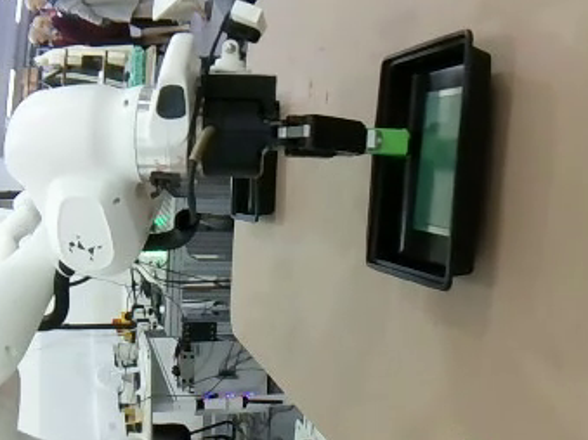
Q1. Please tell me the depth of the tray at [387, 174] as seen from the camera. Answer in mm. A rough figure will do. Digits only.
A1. 547

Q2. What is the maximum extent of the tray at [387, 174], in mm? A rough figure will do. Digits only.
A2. 197

